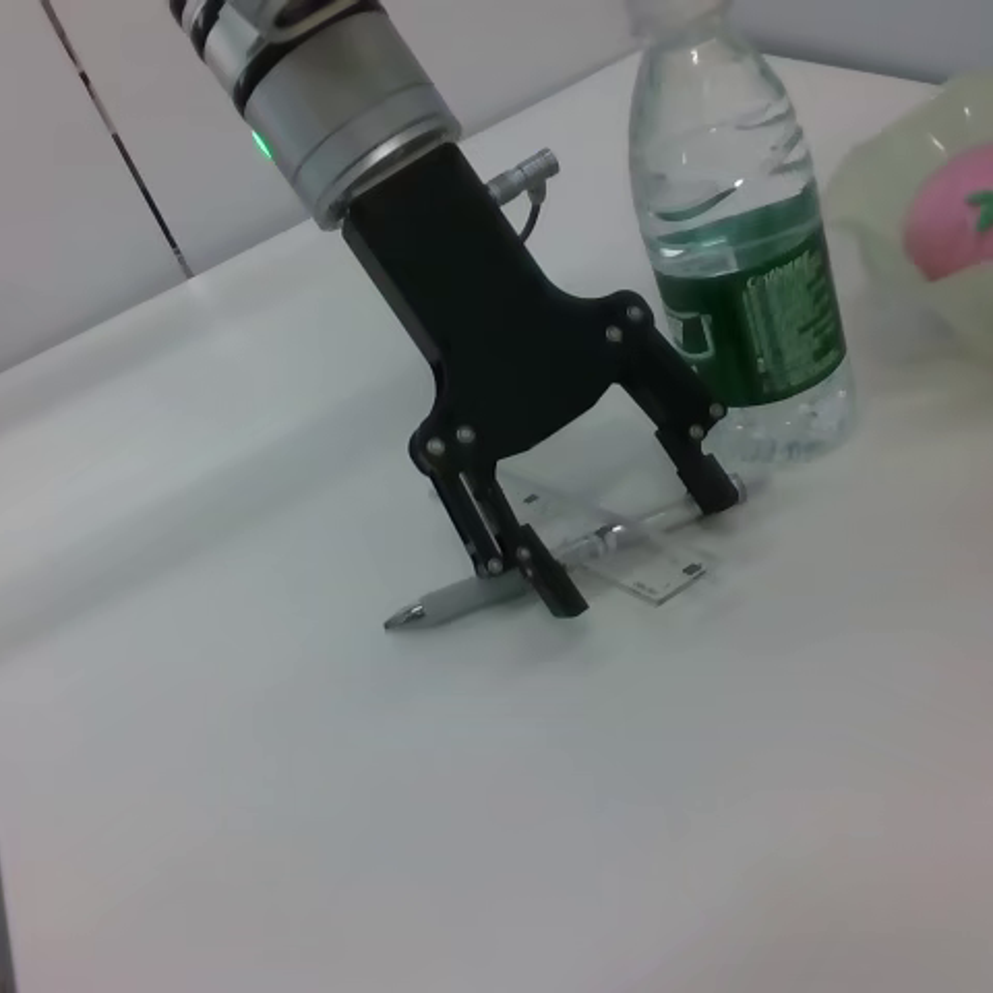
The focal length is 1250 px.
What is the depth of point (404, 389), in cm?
61.3
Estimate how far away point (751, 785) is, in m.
0.350
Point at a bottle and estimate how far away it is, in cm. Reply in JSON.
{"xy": [739, 245], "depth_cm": 41.0}
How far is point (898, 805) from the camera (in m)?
0.329
